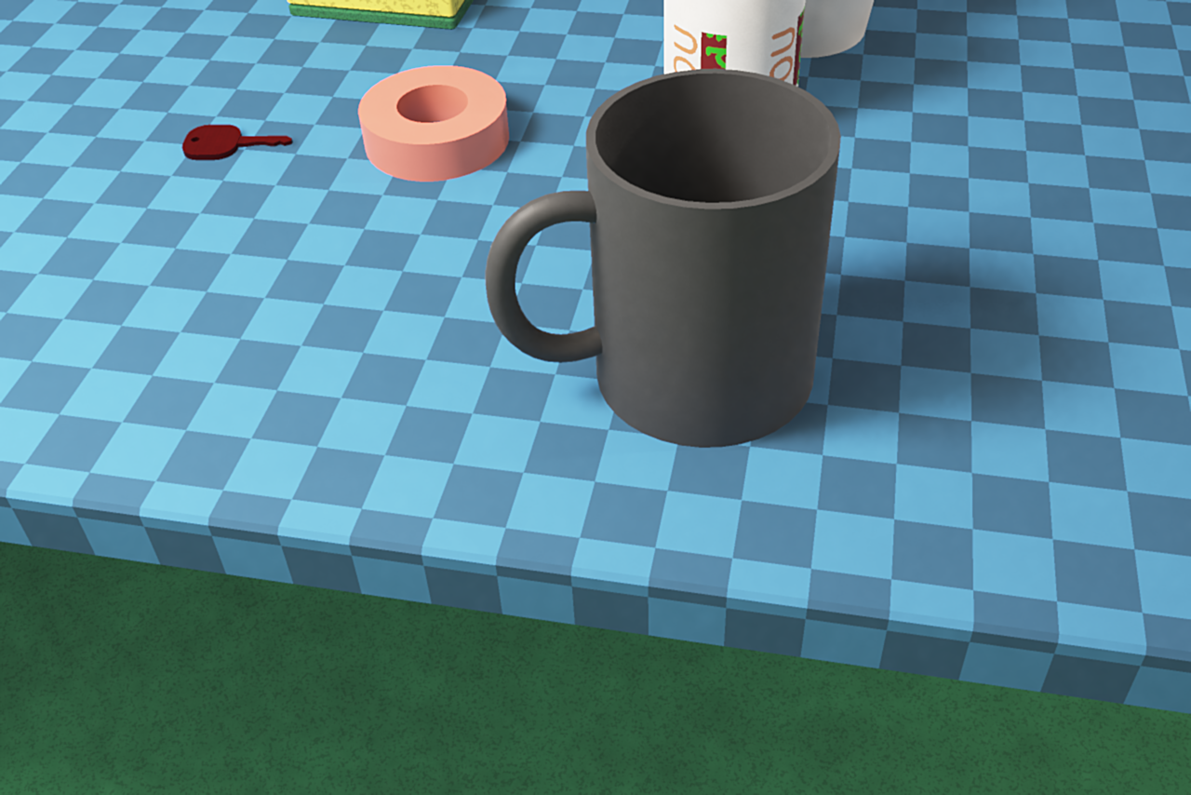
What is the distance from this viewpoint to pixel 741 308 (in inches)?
15.68

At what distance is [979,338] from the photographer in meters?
0.476

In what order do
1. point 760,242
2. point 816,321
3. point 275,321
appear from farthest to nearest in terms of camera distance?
point 275,321 → point 816,321 → point 760,242

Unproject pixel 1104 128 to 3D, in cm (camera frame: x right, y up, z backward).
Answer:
(22.7, 12.0, -57.2)

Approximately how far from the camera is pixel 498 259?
0.406 metres

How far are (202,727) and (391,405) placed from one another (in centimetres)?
72.4

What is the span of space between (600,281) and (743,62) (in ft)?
0.567

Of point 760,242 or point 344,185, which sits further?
point 344,185

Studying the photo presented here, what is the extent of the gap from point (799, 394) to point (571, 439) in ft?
0.264

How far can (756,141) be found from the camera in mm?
438

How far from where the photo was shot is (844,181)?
551 mm

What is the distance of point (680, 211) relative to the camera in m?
0.374

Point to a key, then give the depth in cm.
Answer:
[223, 141], 58.4 cm

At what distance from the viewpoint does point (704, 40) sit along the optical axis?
1.774ft

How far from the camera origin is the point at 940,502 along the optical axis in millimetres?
420

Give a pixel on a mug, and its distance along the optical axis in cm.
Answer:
[689,270], 38.8 cm

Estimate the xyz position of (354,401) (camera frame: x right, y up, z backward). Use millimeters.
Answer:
(-87, -2, -463)

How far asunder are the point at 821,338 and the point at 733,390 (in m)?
0.071

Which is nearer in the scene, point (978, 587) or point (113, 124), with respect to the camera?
point (978, 587)
